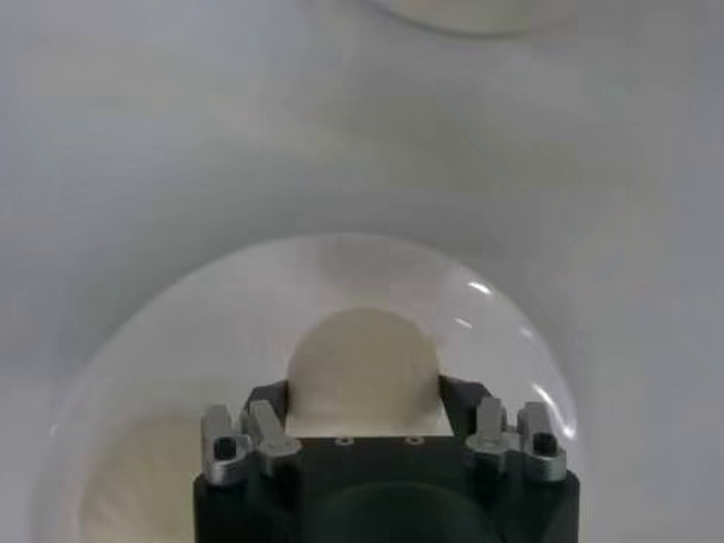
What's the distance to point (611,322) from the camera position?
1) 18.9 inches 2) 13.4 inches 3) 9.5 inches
2
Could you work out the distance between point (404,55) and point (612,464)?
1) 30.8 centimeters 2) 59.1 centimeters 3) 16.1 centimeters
1
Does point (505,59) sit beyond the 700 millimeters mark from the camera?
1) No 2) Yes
1
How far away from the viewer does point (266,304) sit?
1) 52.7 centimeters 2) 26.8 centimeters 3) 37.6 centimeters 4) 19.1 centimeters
2
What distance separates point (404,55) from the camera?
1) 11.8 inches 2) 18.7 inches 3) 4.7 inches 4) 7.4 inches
1
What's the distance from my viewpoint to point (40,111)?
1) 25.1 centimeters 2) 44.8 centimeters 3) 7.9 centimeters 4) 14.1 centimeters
1
